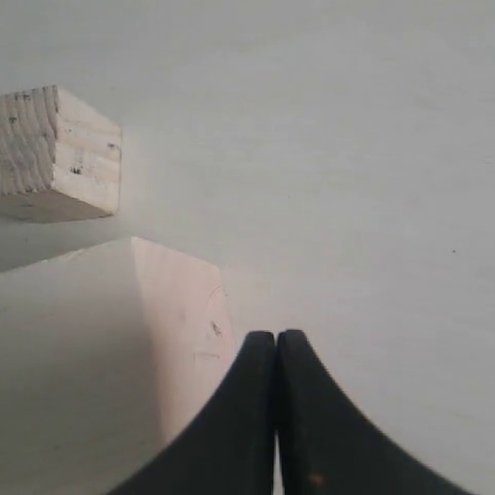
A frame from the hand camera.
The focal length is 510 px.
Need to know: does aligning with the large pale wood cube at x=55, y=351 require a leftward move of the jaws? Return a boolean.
True
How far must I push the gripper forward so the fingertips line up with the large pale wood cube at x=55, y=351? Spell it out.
Five centimetres
